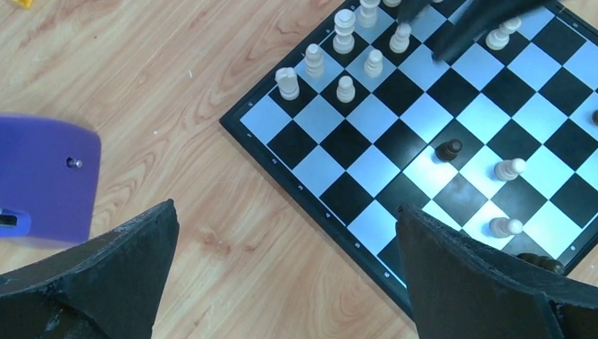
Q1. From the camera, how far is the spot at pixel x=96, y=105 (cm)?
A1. Around 36.7 centimeters.

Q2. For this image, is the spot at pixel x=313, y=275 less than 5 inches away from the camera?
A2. no

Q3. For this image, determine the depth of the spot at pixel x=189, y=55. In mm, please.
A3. Estimated at 369 millimeters.

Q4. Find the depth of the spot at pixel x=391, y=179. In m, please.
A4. Looks like 0.317 meters.

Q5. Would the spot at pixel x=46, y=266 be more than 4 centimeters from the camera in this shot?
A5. yes

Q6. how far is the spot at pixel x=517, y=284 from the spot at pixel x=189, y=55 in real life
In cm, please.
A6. Around 35.4 centimeters, point to point.

